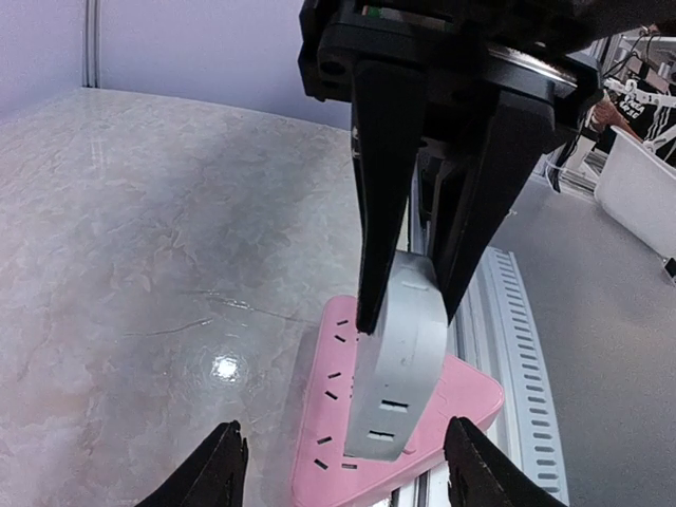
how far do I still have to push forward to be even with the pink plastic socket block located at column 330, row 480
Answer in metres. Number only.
0.030
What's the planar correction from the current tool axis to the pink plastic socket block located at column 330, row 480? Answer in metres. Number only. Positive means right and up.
[-0.006, -0.078]
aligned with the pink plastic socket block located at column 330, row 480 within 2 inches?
no
